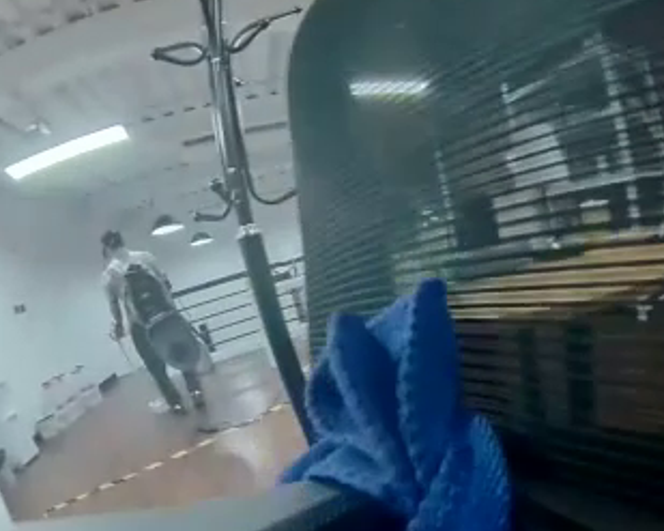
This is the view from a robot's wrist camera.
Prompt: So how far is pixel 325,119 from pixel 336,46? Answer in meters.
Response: roughly 0.053 meters

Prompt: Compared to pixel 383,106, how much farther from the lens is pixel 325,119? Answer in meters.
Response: roughly 0.036 meters

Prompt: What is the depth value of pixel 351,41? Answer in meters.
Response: roughly 0.194 meters

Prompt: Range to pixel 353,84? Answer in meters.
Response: roughly 0.192 meters

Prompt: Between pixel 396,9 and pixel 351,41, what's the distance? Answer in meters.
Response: roughly 0.038 meters

